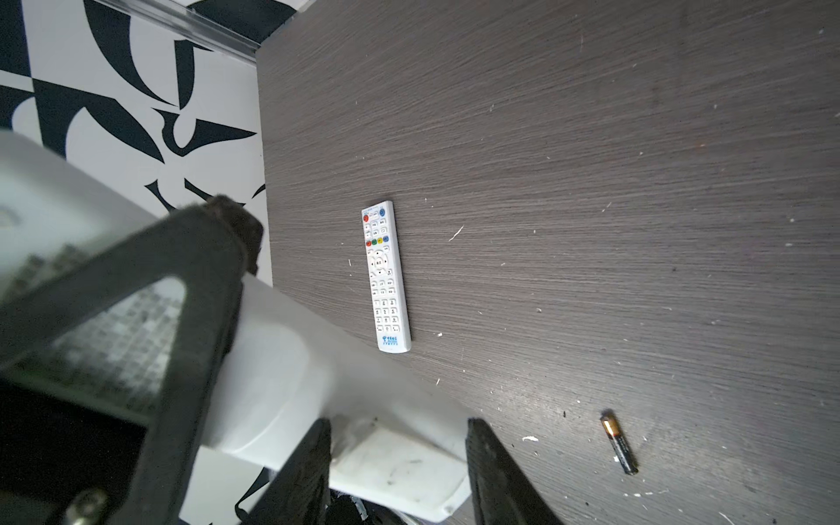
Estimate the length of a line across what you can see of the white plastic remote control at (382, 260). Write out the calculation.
Physical span ≈ 18.2 cm
Opposite edges: (375, 205), (395, 352)
Apparent span = √((395 − 375)² + (352 − 205)²) = 148 px
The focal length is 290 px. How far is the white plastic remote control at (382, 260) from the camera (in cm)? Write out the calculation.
Depth = focal length × physical span / apparent span = 290 × 18.2 / 148 = 35.7 cm
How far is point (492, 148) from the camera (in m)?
0.300
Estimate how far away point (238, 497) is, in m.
0.658
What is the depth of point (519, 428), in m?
0.308
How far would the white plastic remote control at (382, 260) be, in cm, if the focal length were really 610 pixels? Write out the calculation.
Depth = focal length × physical span / apparent span = 610 × 18.2 / 148 = 75.0 cm
